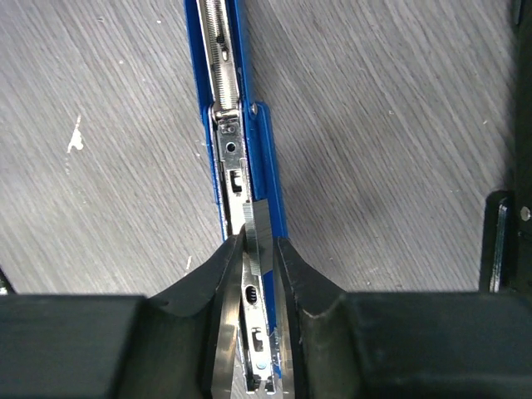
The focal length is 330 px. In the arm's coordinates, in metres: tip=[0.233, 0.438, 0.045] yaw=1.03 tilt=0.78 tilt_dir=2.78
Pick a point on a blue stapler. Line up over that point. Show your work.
Blue stapler: at (241, 147)
Going straight down, the gripper lands at: (257, 241)
Gap right in the picture ≈ -0.007 m
Gap up in the picture ≈ 0.043 m
Picture right, in the arm's axes = (cos(yaw), sin(yaw)) = (cos(1.03), sin(1.03)) = (0.515, 0.857)
Picture up, in the arm's axes = (-sin(yaw), cos(yaw)) = (-0.857, 0.515)
Move = gap right × picture right + gap up × picture up = -0.007 × (0.515, 0.857) + 0.043 × (-0.857, 0.515) = (-0.040, 0.016) m
Target = tip + move = (0.233, 0.438) + (-0.040, 0.016) = (0.193, 0.454) m
Length of the move = √((-0.040)² + 0.016²) = 0.043 m
Already lined up (within 0.02 m)? 0.043 ≥ 0.02, so no
